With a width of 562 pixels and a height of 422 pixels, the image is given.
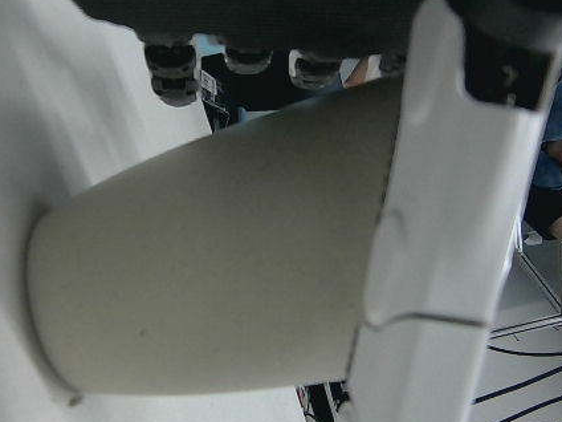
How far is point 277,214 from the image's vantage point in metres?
0.131

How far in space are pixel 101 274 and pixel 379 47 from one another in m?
0.083

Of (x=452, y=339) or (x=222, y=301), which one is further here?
(x=222, y=301)

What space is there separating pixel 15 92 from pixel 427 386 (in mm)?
145

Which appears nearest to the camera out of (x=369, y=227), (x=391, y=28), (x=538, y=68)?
(x=538, y=68)

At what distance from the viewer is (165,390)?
0.151m

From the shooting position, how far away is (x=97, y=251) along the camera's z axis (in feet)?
0.472

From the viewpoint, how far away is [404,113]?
0.265 ft

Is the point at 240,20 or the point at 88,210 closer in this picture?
the point at 240,20

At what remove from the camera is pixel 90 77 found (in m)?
0.245

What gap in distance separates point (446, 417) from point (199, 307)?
6.5cm

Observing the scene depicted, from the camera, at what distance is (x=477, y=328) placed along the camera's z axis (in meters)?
0.082

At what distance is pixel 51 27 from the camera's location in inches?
8.46

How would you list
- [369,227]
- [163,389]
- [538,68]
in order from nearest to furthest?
[538,68] < [369,227] < [163,389]

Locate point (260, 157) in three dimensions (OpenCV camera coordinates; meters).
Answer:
(-0.005, -0.012, 0.137)

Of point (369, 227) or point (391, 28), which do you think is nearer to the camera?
point (391, 28)

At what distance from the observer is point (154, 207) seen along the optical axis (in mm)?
142

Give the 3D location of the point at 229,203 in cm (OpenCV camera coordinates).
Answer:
(-1.1, -0.2, 13.5)

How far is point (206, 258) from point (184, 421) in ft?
0.484

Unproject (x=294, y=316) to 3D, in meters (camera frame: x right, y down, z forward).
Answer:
(0.003, 0.023, 0.132)

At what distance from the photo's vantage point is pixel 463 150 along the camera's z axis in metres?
0.075

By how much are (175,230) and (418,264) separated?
71 mm

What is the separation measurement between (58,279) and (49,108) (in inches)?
2.87
